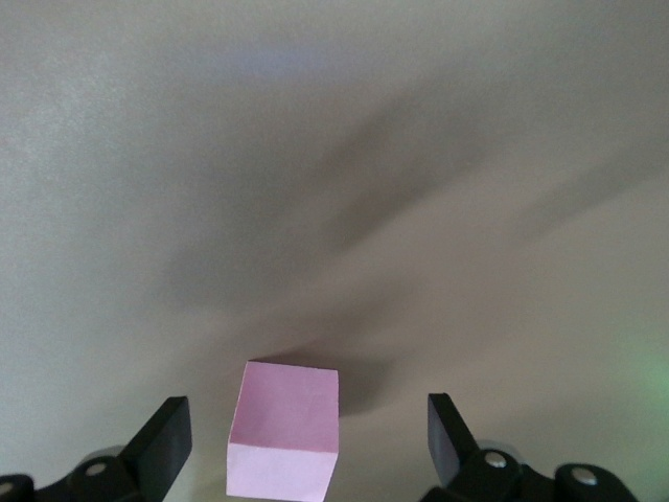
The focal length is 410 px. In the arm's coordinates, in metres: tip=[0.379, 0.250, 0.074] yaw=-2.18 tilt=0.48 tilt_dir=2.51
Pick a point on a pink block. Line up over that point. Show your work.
Pink block: at (284, 434)
Going straight down, the gripper lands at: (317, 275)
Gap right in the image ~ -0.021 m
Gap up in the image ~ -0.080 m
Image right, in the arm's axes = (cos(yaw), sin(yaw)) = (cos(-2.18), sin(-2.18)) = (-0.572, -0.820)
Image up, in the arm's axes = (-sin(yaw), cos(yaw)) = (0.820, -0.572)
Move = gap right * image right + gap up * image up = -0.021 * (-0.572, -0.820) + (-0.080) * (0.820, -0.572) = (-0.054, 0.063) m
Goal = tip + move = (0.379, 0.250) + (-0.054, 0.063) = (0.325, 0.313) m
Length of the move = sqrt((-0.054)**2 + 0.063**2) = 0.083 m
Already lined up (within 0.02 m)? 0.083 >= 0.02, so no
